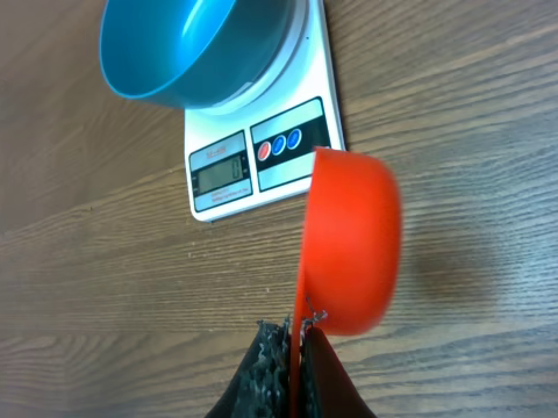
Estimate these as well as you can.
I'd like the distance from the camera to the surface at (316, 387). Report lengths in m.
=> About 0.063 meters
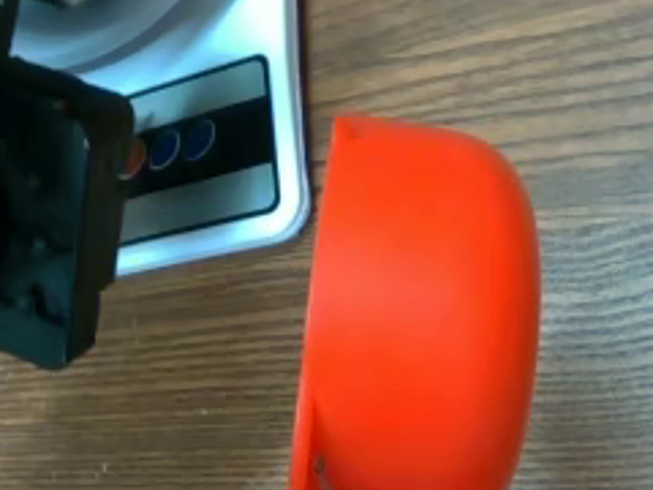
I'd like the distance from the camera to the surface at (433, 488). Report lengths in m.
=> About 0.098 meters
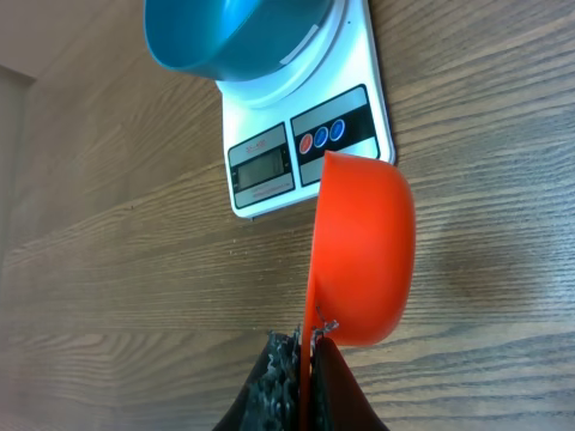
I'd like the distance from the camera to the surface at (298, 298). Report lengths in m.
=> About 0.299 meters
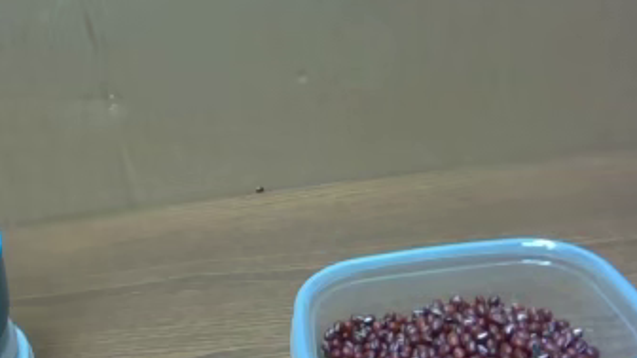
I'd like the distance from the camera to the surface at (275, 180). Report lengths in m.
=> About 0.633 meters
